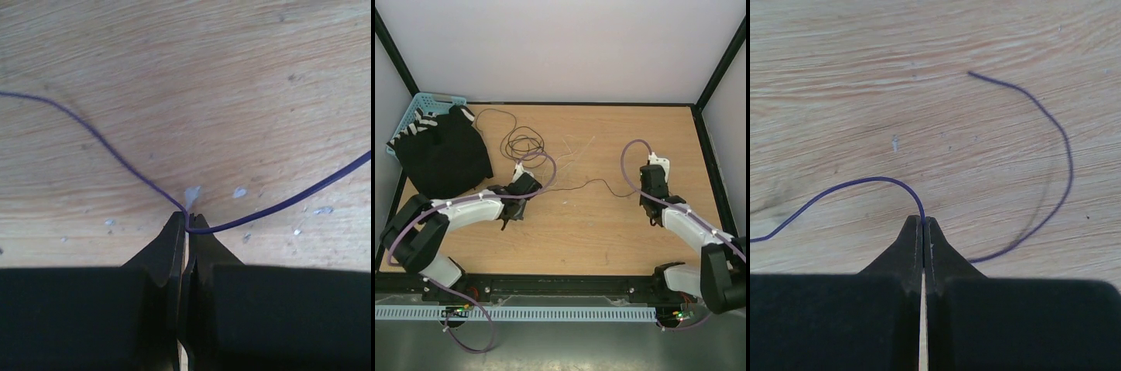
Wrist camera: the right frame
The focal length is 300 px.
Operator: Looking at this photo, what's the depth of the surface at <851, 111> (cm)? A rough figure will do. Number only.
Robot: 17
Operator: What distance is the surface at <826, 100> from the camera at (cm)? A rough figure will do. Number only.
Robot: 17
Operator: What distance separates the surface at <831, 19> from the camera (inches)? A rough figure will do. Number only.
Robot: 6
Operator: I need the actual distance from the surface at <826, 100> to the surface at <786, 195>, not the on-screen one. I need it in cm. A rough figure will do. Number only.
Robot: 6
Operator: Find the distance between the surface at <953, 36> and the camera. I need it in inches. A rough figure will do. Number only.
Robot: 7
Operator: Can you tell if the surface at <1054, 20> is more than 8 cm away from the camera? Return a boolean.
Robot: true
